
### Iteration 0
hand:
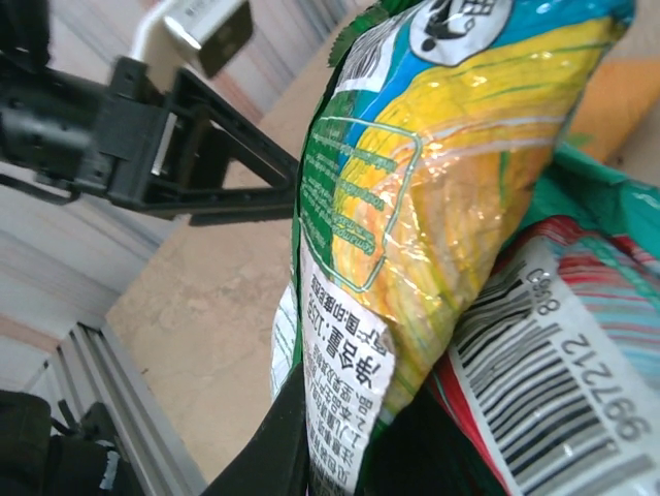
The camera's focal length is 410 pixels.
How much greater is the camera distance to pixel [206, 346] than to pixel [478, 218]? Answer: 0.406 meters
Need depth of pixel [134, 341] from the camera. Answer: 0.547 meters

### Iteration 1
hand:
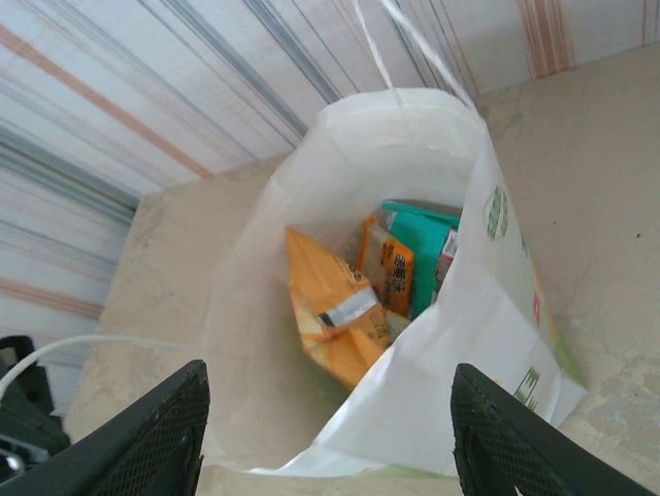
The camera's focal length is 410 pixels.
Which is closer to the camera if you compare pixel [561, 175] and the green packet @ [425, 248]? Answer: the green packet @ [425, 248]
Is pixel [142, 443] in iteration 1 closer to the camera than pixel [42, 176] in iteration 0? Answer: yes
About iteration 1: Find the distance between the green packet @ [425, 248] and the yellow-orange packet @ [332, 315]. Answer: 0.098 meters
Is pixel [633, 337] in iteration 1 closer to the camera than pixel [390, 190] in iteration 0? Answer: no
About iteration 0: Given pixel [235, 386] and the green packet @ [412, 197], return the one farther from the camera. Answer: pixel [235, 386]
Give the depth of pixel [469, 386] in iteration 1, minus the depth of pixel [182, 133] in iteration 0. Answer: -0.106 meters
